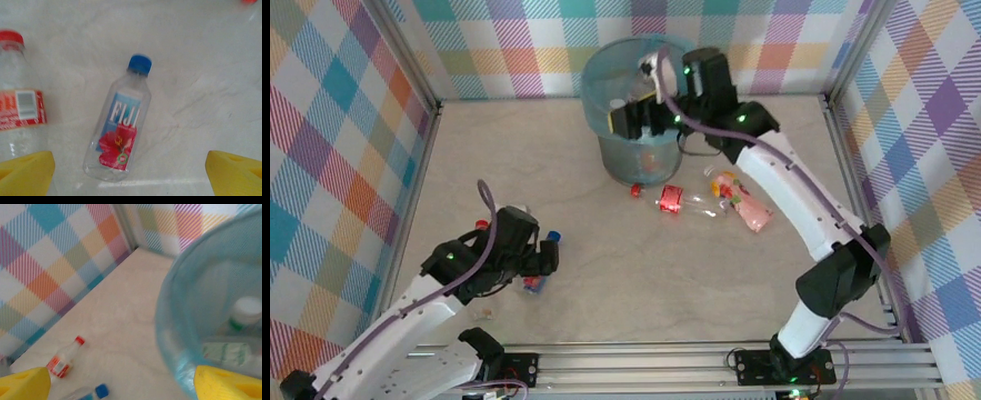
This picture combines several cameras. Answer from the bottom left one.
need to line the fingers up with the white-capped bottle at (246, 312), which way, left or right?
Right.
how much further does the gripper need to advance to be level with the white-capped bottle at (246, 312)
Approx. 189 mm.
